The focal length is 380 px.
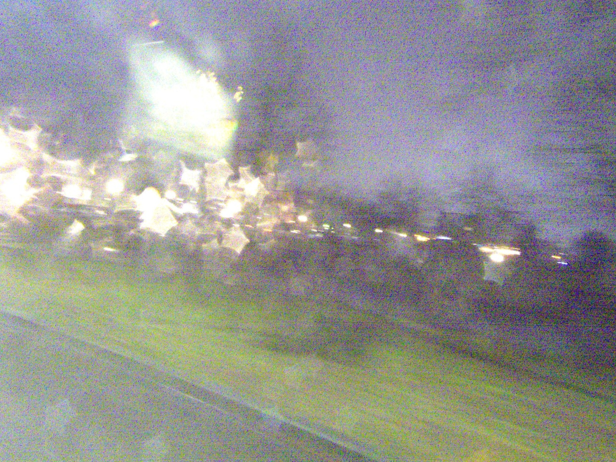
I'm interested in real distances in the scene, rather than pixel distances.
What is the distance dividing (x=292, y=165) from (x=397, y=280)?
7.19 m

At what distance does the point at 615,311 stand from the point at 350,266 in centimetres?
856

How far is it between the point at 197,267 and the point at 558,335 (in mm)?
9025

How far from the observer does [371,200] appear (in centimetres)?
4424

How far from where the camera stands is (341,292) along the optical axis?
9529mm

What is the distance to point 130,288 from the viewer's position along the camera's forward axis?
705 cm

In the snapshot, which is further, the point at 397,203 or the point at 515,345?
the point at 397,203

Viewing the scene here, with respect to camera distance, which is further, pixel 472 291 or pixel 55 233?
pixel 55 233

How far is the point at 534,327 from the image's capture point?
7.82 m

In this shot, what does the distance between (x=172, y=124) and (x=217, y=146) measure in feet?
3.42

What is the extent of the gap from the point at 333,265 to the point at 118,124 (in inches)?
473

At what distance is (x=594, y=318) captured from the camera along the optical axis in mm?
9411

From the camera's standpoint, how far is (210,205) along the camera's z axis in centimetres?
599

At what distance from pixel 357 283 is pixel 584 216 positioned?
249 inches

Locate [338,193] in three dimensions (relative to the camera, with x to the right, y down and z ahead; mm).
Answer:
(4126, -4855, 51091)

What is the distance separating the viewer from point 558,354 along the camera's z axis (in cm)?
605

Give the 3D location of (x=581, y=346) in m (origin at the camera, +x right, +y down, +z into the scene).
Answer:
(4.81, 1.95, 6.76)

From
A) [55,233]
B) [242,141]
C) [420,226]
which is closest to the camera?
[242,141]

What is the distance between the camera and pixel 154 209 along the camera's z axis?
224ft

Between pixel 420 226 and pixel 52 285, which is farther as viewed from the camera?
pixel 420 226

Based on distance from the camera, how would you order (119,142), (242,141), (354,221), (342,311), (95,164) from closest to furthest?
(119,142) < (242,141) < (342,311) < (95,164) < (354,221)

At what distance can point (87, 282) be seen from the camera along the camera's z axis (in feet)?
23.3

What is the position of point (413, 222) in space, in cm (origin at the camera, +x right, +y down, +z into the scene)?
(1188, -90, 4326)
